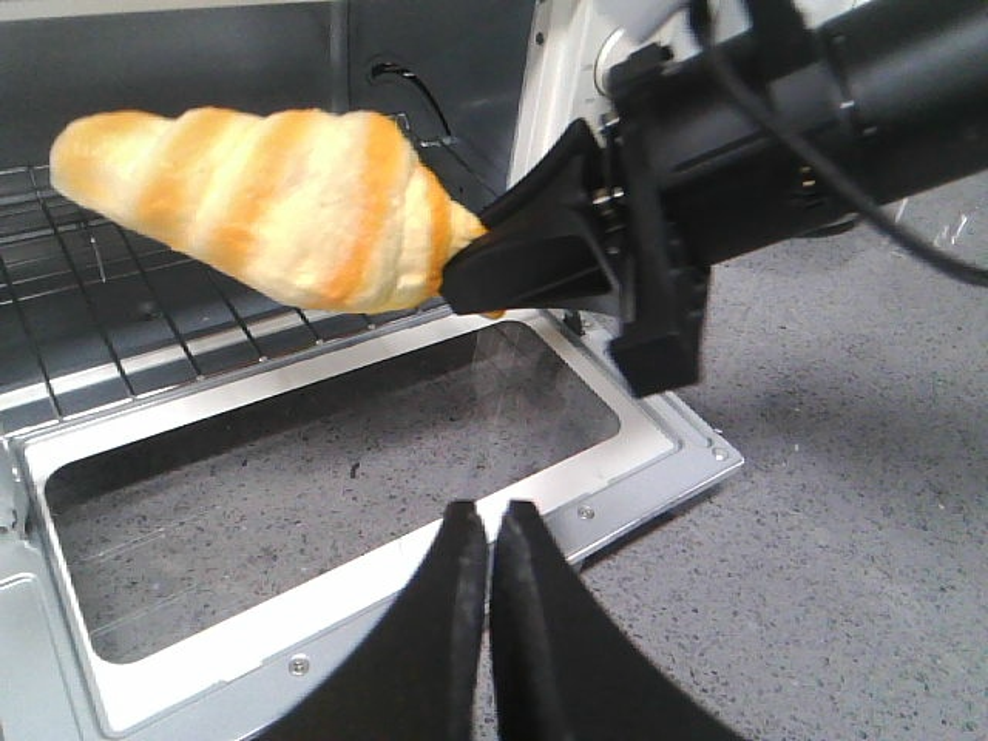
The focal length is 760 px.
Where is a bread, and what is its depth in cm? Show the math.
Position in the image: (317, 207)
Edge pixels: (89, 206), (469, 212)
Apparent size = sqrt((469 - 89)^2 + (212 - 206)^2) = 380 px
True size ≈ 11.5 cm
Depth = focal length * true size / apparent size = 760 * 11.5 / 380 = 23.0 cm
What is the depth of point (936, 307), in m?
0.51
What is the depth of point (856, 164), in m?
0.21
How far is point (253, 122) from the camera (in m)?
0.22
